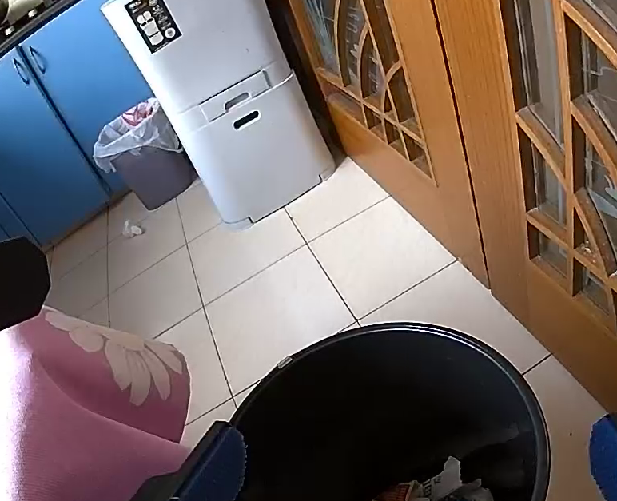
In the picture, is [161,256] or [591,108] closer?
[591,108]

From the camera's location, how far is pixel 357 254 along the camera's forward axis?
42.75 inches

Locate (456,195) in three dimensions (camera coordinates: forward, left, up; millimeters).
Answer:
(783, -243, 94)

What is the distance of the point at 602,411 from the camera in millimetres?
620

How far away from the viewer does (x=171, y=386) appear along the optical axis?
426 mm

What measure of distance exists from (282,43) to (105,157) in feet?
2.241

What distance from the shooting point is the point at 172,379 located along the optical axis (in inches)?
17.03

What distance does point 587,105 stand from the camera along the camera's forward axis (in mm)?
382

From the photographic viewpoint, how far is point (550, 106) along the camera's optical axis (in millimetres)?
443

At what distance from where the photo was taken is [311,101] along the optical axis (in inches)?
52.33

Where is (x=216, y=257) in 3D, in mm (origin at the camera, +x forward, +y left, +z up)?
(1291, 247, -17)

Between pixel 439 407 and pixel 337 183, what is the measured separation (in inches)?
38.69

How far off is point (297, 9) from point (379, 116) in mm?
362

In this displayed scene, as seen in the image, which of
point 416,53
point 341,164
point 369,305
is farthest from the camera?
point 341,164

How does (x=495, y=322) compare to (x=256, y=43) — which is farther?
(x=256, y=43)

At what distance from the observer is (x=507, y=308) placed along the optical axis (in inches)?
31.99

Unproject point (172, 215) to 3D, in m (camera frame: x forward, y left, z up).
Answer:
(1.550, 0.446, 0.116)

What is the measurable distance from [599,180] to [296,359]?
341 millimetres

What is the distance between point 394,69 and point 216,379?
2.278 feet

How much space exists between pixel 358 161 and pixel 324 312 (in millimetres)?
469

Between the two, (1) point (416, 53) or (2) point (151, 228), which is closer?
(1) point (416, 53)

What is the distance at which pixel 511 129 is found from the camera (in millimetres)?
518

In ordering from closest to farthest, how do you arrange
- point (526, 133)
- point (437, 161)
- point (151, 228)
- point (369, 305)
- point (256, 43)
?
point (526, 133)
point (437, 161)
point (369, 305)
point (256, 43)
point (151, 228)
